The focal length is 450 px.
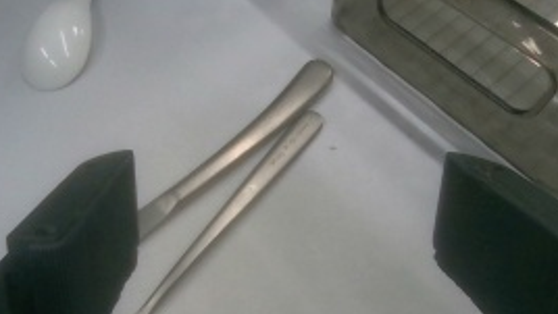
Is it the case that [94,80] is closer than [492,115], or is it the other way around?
[492,115]

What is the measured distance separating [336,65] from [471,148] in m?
0.080

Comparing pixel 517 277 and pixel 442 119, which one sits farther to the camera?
pixel 442 119

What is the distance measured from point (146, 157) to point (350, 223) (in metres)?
0.105

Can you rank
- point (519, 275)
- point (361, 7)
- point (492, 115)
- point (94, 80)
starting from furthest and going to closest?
point (94, 80) > point (361, 7) > point (492, 115) > point (519, 275)

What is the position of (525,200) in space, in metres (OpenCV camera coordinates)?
(0.042, 0.007, 0.081)

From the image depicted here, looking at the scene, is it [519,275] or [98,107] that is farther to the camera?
[98,107]

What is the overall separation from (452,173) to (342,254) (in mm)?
113

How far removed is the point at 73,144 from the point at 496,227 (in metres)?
0.208

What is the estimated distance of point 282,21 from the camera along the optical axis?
26.4cm

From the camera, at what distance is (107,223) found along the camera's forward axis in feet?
0.259

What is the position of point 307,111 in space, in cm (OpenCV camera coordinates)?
(1.4, -2.4, 23.4)

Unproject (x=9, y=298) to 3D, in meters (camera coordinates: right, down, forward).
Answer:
(-0.037, 0.020, 0.060)

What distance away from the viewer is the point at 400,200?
8.35 inches

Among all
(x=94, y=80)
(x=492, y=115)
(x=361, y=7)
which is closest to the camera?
(x=492, y=115)

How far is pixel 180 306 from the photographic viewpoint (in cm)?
19.2

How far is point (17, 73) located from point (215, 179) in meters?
0.142

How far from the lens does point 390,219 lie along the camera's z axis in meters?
0.208

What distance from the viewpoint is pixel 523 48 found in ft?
0.555

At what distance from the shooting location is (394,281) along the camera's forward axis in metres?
0.196

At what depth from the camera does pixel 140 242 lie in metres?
0.204

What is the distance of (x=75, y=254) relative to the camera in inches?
2.62

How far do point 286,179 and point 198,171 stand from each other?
42 millimetres
